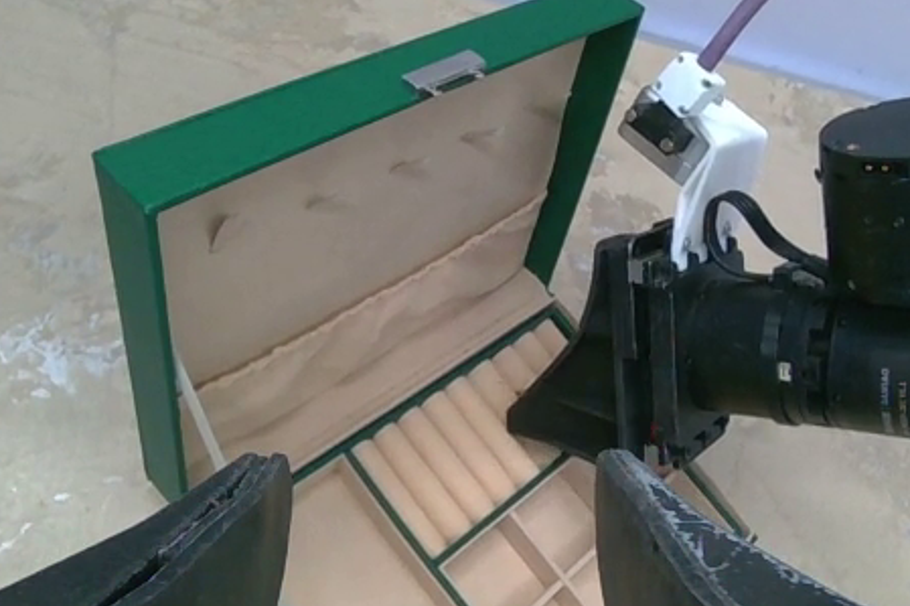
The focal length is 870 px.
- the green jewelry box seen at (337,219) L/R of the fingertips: Left.
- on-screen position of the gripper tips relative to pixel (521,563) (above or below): Above.
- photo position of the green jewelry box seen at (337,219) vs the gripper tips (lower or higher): Higher.
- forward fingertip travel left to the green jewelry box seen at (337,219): 16.8 centimetres.
